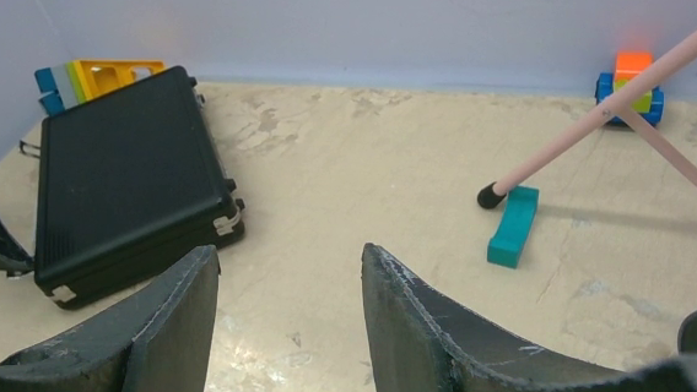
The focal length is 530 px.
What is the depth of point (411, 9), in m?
0.625
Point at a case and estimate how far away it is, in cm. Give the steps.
Position in the image: (138, 202)
Edges: (37, 222), (215, 150)
Size in pixels = √((215 − 37)² + (222 − 150)²) = 192 px
Actual size ≈ 20.6 cm
Depth = focal length × actual size ÷ size in pixels = 530 × 20.6 ÷ 192 = 56.9 cm
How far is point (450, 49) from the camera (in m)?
0.642
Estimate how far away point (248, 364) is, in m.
0.456
